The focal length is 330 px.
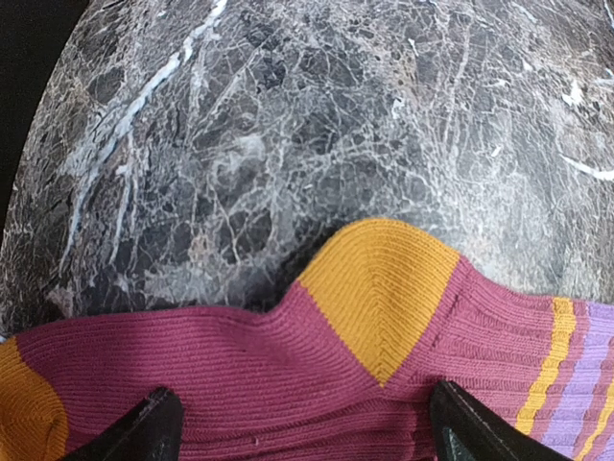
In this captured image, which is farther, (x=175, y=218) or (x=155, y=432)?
(x=175, y=218)

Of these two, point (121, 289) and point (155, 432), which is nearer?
point (155, 432)

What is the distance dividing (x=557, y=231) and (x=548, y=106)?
0.177 feet

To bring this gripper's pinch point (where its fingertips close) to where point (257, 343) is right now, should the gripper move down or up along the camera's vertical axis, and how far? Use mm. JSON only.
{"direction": "up", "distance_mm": 22}

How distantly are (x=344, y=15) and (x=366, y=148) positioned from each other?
0.057 meters

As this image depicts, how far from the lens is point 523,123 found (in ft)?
0.342

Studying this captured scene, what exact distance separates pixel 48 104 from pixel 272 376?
0.142m

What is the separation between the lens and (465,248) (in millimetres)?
101

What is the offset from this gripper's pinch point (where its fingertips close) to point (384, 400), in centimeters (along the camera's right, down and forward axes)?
(2.4, -0.1, 0.0)

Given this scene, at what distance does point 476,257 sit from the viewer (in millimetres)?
100

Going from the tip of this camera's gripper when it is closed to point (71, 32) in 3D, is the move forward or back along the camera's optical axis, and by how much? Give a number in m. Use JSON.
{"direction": "forward", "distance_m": 0.017}

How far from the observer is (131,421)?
0.221 ft

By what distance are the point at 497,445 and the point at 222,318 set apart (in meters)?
0.080

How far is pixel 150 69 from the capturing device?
10.7 centimetres

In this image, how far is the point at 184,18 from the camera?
0.359 feet

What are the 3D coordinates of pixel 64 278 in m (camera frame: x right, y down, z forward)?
(-0.088, 0.017, 0.101)

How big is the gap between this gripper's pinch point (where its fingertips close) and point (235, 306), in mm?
39

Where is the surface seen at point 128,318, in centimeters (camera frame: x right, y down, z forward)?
(-5.5, 2.8, 9.3)

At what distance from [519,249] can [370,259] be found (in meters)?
0.059

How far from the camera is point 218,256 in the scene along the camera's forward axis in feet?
0.332

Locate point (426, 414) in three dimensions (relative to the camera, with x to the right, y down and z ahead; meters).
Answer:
(0.042, 0.060, 0.092)

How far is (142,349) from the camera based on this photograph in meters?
0.091

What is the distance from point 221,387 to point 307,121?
0.088 meters

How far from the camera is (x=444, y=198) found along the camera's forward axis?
0.102m
